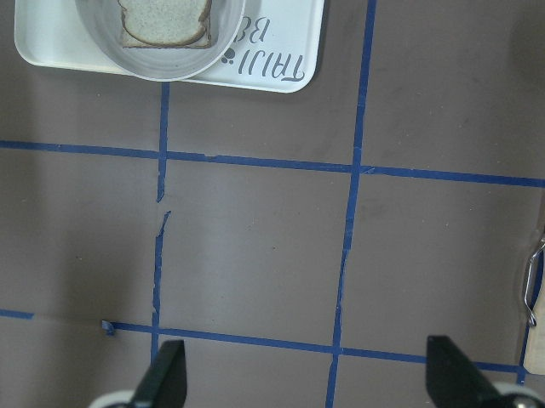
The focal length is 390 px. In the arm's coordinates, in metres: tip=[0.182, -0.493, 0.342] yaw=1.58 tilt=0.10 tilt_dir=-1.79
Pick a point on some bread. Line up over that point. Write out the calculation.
Bread: pixel (154, 23)
Spot straight below the gripper: (310, 230)
Offset right in the picture ≈ -0.180 m
Offset up in the picture ≈ 0.251 m
Picture right, in the arm's axes = (cos(yaw), sin(yaw)) = (cos(1.58), sin(1.58)) = (-0.009, 1.000)
Picture up, in the arm's axes = (-sin(yaw), cos(yaw)) = (-1.000, -0.009)
Move = offset right × picture right + offset up × picture up = -0.180 × (-0.009, 1.000) + 0.251 × (-1.000, -0.009) = (-0.249, -0.182) m
New position = tip + move = (0.182, -0.493) + (-0.249, -0.182) = (-0.067, -0.675) m
Length of the move = √((-0.249)² + (-0.182)²) = 0.308 m
Lined up before moving (within 0.02 m)? 0.308 ≥ 0.02, so no
